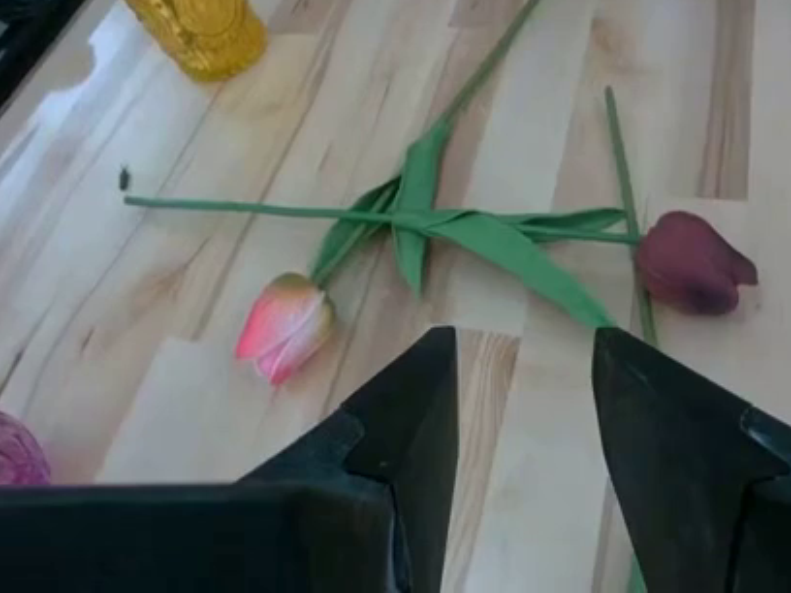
The width of the dark red tulip near (695, 264) is 0.04m.
The pink tulip near (285, 326) is roughly 0.03m across.
The dark red tulip near (695, 264) has a depth from the camera of 0.24m.
